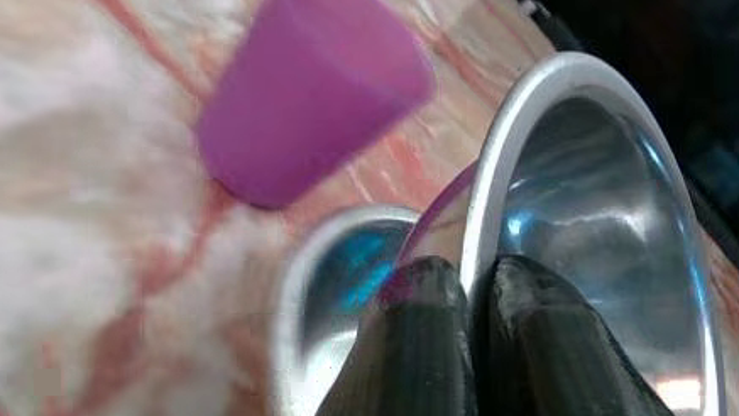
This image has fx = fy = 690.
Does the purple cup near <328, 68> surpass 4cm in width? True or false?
True.
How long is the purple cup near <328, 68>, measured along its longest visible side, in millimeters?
97mm.
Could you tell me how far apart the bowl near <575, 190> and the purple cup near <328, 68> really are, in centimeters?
10.2cm.
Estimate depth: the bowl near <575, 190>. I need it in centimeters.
17.7cm.
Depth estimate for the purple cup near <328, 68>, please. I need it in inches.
9.2in.
